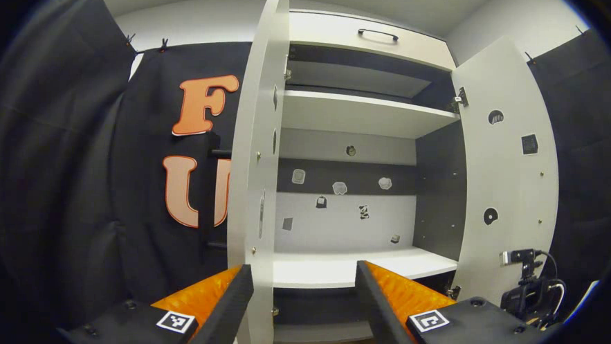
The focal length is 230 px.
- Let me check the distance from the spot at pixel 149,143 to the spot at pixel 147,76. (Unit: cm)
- Approximately 40.3 centimetres.
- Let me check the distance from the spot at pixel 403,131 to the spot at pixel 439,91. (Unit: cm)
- Approximately 19.5 centimetres.
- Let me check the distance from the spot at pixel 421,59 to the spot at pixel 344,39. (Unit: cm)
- Approximately 22.1 centimetres.
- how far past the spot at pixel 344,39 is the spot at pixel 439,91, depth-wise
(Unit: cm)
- It's 8.7 centimetres farther away.
